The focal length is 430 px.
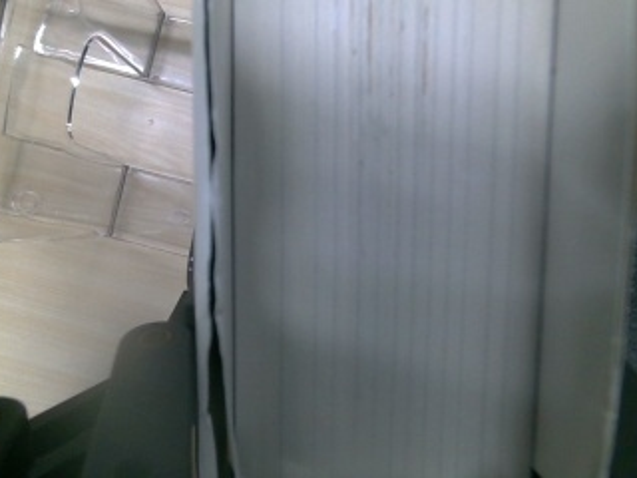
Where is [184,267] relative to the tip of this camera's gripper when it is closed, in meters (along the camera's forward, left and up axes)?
(0.158, 0.088, -0.012)

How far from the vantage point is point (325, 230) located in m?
0.067

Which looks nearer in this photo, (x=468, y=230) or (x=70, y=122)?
(x=468, y=230)

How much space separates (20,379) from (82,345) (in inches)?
1.89

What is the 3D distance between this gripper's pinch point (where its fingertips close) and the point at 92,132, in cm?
22.2

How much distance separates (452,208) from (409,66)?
0.073 ft

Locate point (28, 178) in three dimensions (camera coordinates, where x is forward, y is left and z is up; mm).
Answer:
(264, 185, 39)

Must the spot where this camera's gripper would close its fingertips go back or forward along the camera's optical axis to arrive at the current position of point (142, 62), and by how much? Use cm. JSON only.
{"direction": "forward", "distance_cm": 14.9}

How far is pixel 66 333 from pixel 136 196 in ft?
0.331

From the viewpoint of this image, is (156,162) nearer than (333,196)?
No

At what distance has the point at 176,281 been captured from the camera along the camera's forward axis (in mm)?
271

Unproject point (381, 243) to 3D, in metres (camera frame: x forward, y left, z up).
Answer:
(0.067, -0.009, -0.001)

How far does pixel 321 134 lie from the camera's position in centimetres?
6.6

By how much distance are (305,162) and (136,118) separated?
0.236m

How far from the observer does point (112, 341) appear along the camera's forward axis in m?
0.272

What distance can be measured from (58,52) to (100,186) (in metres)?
0.087

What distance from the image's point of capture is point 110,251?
10.59 inches

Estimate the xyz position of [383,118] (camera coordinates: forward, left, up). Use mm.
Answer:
(66, -10, 18)

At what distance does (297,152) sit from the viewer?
6.6 centimetres

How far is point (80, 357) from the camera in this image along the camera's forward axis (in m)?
0.272

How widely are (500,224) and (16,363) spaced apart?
31.6cm

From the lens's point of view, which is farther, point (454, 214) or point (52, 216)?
point (52, 216)

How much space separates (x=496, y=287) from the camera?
0.067 metres

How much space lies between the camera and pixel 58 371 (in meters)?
0.273

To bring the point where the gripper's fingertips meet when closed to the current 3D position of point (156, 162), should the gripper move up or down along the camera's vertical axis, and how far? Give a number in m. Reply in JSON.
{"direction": "up", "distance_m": 0.055}
